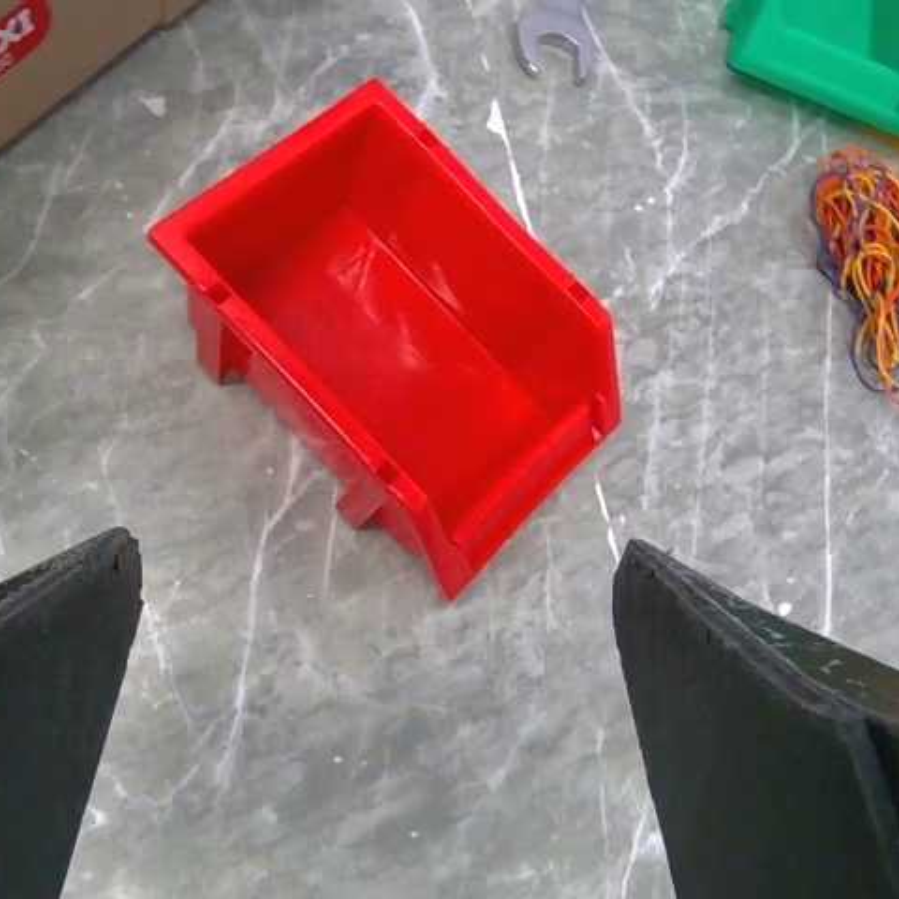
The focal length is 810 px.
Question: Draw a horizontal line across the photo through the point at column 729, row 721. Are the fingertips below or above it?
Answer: above

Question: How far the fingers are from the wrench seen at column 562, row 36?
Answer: 416mm

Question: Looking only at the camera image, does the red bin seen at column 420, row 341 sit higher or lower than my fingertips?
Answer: higher

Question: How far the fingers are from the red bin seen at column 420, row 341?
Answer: 253mm

